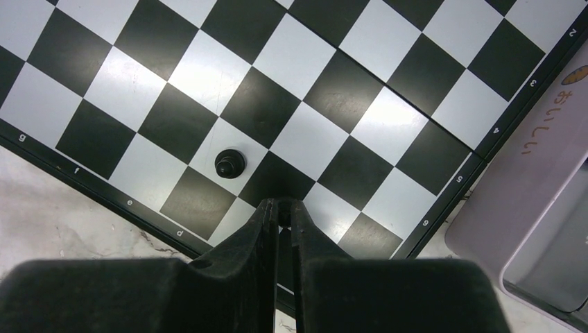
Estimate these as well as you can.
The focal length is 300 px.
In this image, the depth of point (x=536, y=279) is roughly 8in.
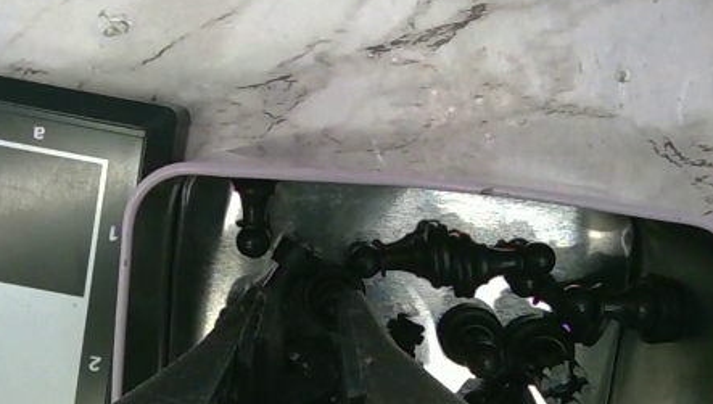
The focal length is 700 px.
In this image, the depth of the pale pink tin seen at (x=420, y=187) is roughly 6in.
